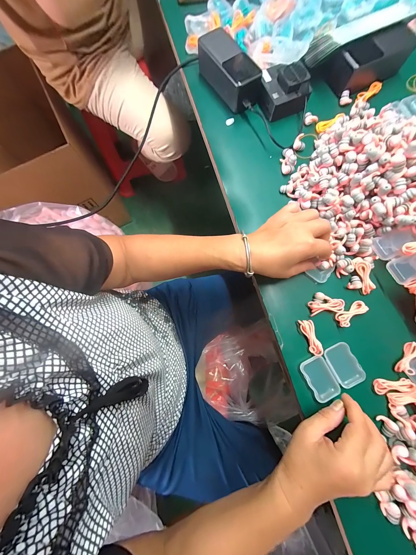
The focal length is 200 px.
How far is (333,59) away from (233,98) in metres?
0.179

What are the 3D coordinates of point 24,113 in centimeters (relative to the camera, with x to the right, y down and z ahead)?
(-75.3, -67.4, 83.7)

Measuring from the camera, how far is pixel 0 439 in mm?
133

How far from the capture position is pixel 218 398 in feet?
1.681

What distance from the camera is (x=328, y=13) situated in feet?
1.292

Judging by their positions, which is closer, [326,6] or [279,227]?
[279,227]

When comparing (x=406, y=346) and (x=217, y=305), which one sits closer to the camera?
(x=406, y=346)

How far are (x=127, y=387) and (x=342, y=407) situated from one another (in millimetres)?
252

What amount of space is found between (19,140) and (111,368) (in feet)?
4.266

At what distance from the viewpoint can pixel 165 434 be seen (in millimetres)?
354

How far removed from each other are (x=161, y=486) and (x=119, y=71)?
969 mm

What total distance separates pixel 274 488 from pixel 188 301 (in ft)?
1.022

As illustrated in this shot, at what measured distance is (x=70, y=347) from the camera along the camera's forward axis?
19.4 centimetres

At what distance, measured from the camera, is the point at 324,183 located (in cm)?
30.6

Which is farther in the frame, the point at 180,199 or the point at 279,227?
the point at 180,199

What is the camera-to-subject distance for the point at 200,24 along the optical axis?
0.380 m

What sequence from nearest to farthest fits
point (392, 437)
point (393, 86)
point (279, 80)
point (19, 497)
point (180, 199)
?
point (19, 497), point (392, 437), point (279, 80), point (393, 86), point (180, 199)

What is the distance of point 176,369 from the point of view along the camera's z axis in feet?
1.193

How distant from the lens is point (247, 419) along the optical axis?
485mm

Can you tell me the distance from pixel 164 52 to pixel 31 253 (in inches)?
37.24

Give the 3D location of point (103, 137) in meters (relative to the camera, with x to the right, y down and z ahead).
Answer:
(-0.560, -0.744, 1.086)

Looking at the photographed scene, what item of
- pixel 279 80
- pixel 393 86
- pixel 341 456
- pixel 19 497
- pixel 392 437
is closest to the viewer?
pixel 19 497

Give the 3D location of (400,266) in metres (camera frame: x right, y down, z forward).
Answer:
(0.295, -0.017, 0.312)
